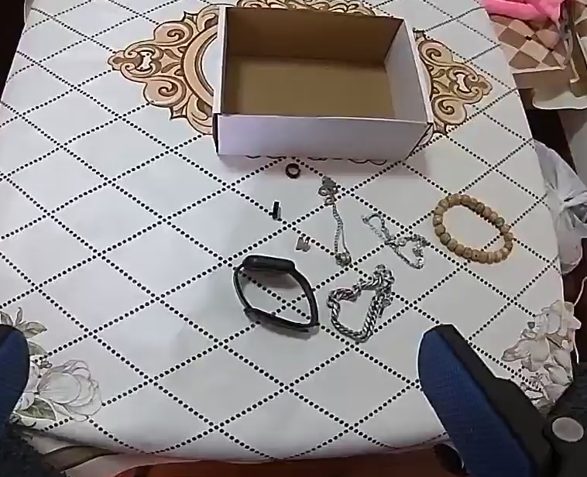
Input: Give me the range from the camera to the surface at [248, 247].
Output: 0.392 meters
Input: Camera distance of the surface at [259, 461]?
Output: 0.353 meters
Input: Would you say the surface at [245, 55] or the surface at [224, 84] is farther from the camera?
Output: the surface at [245, 55]
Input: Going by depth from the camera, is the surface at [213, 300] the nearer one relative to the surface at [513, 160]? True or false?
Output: true
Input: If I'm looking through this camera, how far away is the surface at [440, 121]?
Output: 0.459 meters
